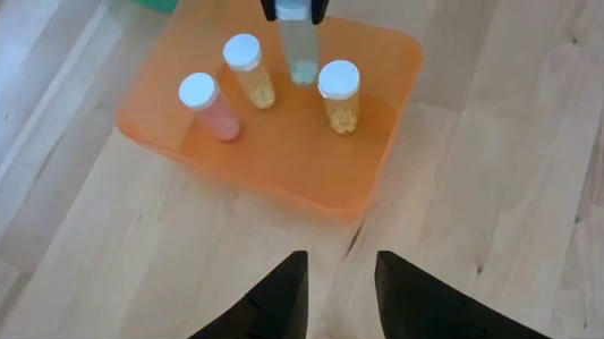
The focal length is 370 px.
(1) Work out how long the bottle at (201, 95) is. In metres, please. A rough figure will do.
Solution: about 0.06 m
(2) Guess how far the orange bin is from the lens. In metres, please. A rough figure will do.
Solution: about 0.30 m
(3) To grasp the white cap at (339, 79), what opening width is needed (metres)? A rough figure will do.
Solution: about 0.03 m
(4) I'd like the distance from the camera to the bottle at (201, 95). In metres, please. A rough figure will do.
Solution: about 0.25 m
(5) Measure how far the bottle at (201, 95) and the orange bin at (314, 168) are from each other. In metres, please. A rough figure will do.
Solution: about 0.10 m
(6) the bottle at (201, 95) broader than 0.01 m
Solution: yes
